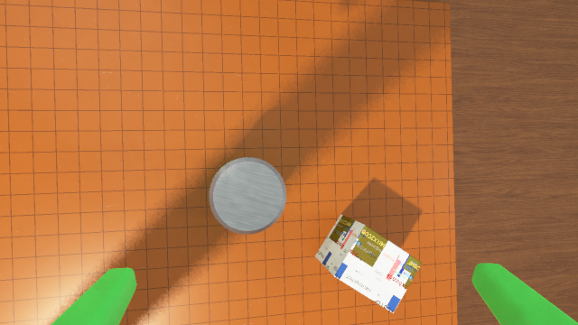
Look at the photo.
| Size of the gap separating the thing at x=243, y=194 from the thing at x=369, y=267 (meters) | 0.090 |
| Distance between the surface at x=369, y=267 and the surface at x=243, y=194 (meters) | 0.165 |
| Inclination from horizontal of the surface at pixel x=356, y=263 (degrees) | 0 |
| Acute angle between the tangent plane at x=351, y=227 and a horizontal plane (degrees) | 90 |
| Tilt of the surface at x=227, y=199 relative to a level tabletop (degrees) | 0 |
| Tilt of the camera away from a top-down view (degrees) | 10 |
